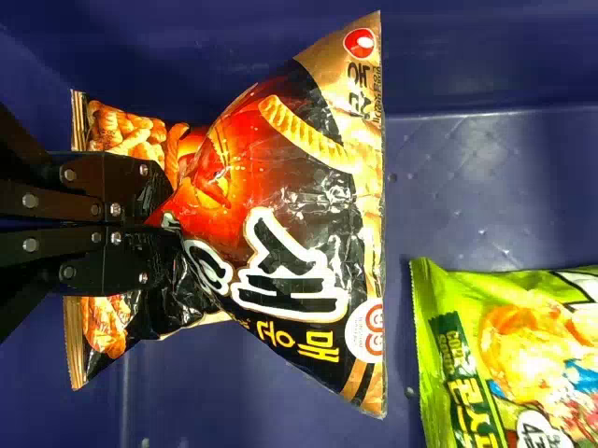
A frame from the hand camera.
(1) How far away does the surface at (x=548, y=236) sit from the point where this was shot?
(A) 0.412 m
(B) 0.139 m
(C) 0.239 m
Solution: C
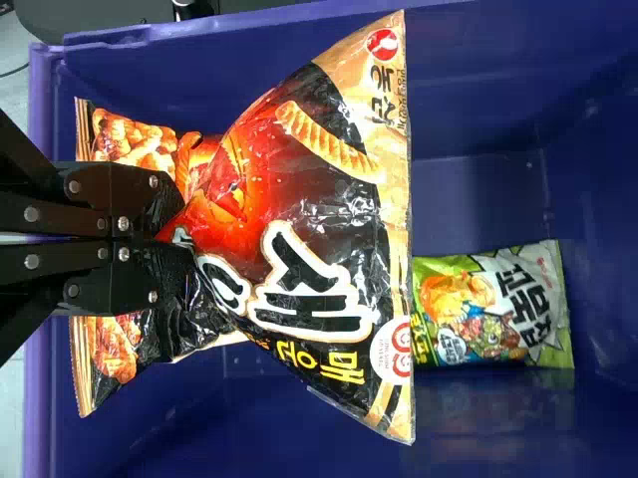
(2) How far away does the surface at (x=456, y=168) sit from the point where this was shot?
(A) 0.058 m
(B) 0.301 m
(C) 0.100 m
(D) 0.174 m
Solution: B
